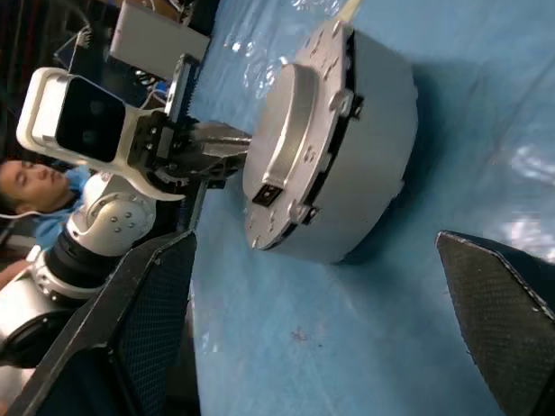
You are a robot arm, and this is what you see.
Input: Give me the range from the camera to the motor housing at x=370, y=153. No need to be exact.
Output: 0.11 meters
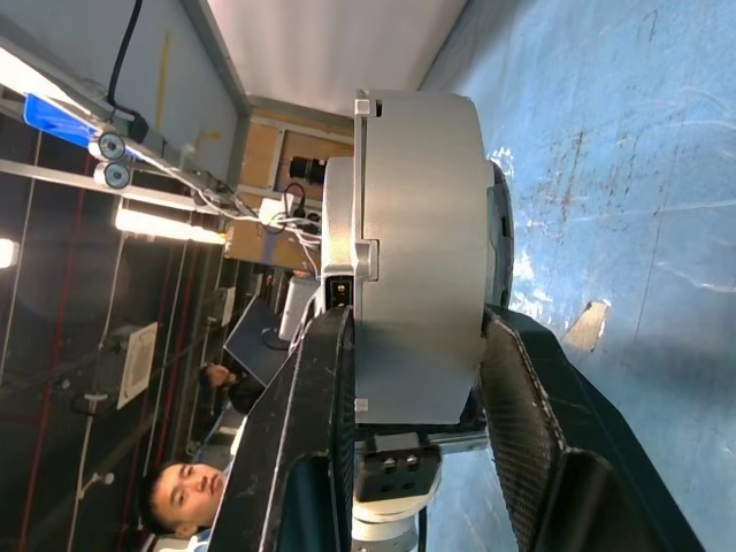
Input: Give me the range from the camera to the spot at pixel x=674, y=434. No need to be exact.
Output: 0.16 meters
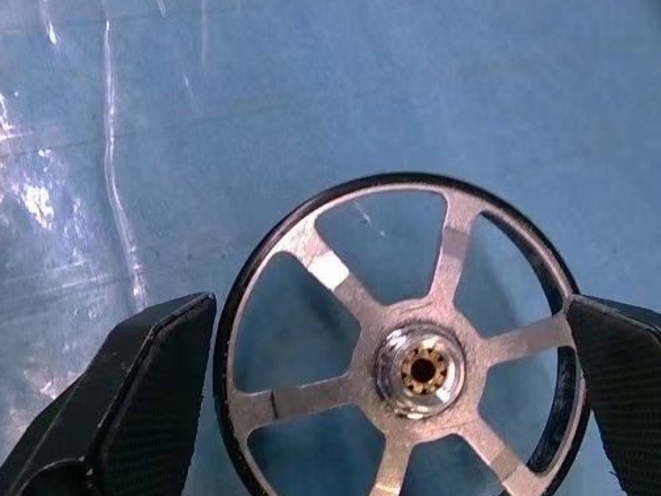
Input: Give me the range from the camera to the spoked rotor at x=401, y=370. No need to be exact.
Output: 0.10 meters
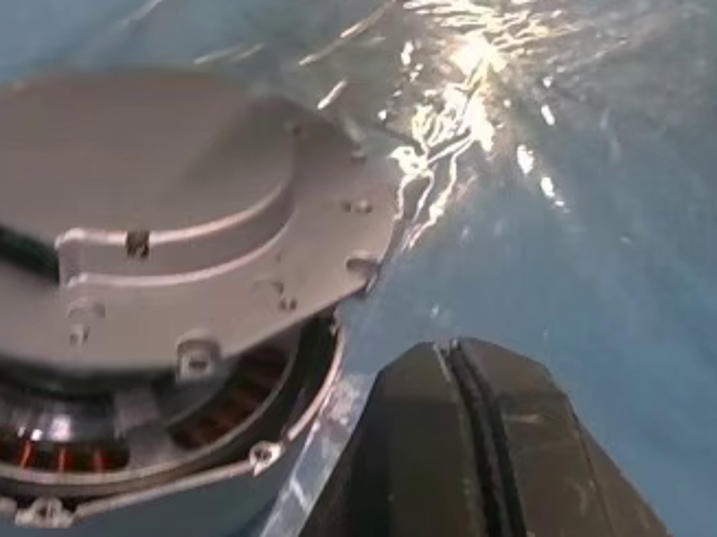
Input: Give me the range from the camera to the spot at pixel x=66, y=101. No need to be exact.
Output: 0.15 meters
